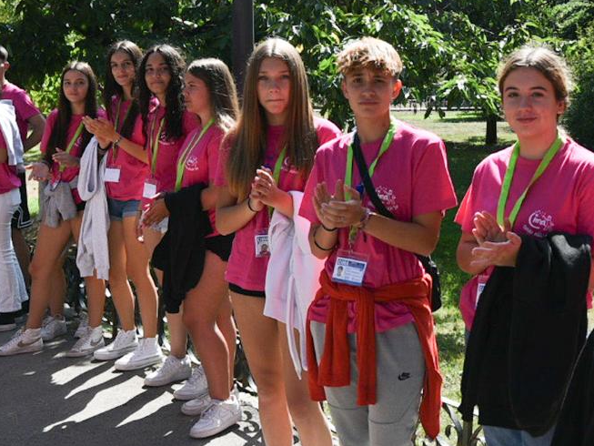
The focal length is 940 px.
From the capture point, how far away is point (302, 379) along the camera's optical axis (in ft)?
13.0

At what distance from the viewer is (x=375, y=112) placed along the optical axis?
335 cm

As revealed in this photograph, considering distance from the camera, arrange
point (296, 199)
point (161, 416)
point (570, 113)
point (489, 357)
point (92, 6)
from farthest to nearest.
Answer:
1. point (570, 113)
2. point (92, 6)
3. point (161, 416)
4. point (296, 199)
5. point (489, 357)

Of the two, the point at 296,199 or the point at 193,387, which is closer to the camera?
the point at 296,199

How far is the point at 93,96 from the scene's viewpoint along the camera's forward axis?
262 inches

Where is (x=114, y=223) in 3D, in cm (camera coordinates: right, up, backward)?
(-118, 0, -631)

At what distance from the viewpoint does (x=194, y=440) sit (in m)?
5.28

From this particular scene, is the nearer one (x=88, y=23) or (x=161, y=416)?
(x=161, y=416)

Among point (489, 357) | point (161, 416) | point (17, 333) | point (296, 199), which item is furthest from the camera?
point (17, 333)

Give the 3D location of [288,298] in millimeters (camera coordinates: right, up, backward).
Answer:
(-27, -302, -3869)

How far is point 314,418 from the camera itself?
4006mm

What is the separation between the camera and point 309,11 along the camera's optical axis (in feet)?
28.1

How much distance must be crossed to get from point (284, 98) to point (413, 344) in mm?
1191

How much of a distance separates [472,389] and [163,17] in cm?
680

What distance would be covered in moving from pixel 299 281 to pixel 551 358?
1.24 metres

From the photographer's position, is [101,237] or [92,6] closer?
[101,237]

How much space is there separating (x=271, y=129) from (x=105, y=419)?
2.42 m

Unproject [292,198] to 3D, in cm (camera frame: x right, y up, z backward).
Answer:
(-1, 10, -385)

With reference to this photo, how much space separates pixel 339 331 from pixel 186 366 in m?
2.95

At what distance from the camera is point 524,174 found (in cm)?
308

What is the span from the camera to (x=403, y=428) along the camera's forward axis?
344 centimetres

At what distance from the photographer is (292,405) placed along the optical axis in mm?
4023

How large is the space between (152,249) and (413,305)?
2.85m
